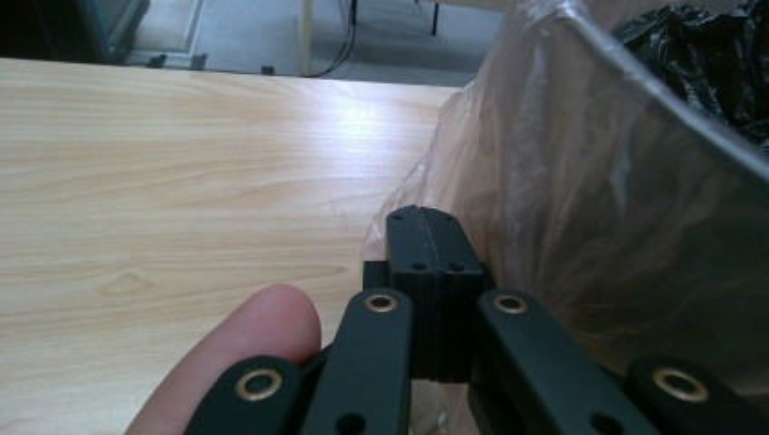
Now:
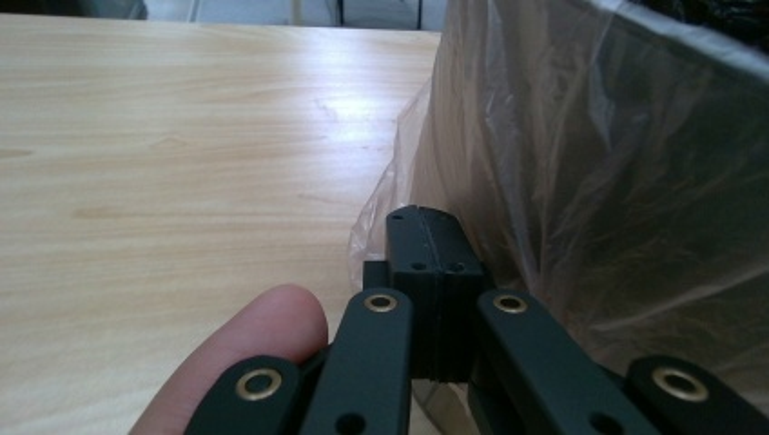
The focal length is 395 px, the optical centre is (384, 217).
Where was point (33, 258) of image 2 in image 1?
out of view
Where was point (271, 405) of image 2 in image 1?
on the gripper
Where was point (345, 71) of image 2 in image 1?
[368, 150]
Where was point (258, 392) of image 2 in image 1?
on the gripper
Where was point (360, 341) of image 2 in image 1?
on the gripper
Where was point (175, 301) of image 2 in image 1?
out of view
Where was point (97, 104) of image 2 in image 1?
[34, 207]
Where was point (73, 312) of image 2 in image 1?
out of view
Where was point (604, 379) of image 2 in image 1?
on the gripper
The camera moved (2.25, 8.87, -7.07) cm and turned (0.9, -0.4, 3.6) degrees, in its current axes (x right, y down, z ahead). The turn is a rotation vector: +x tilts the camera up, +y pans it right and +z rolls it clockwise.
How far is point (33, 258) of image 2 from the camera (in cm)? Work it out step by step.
Same point in image 1: out of view, so can't triangulate
Depth ~ 18.5 cm
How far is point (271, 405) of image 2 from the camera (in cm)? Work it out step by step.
Same point in image 1: it moves with the camera, so can't triangulate
Depth ~ 5.1 cm
